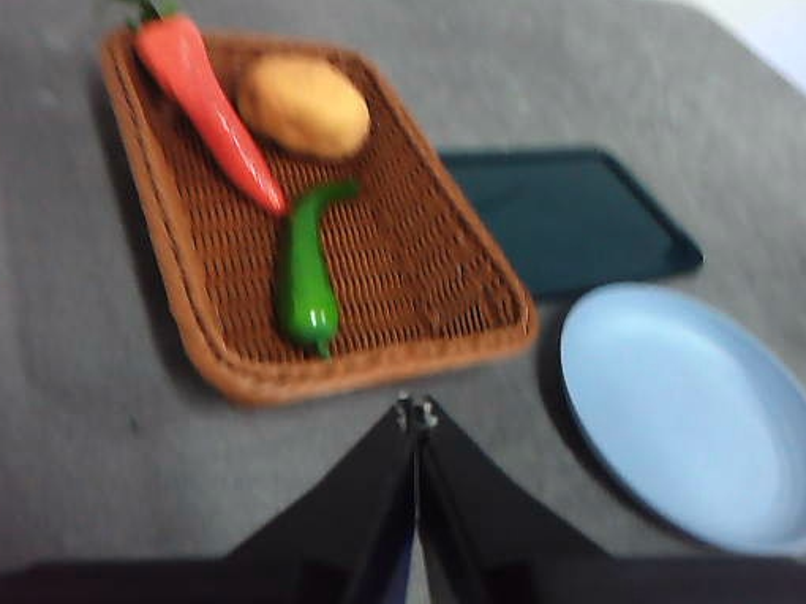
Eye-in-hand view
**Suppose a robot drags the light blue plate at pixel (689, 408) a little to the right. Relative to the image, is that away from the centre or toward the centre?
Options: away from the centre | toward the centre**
away from the centre

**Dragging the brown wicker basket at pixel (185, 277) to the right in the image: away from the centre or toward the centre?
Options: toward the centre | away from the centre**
toward the centre

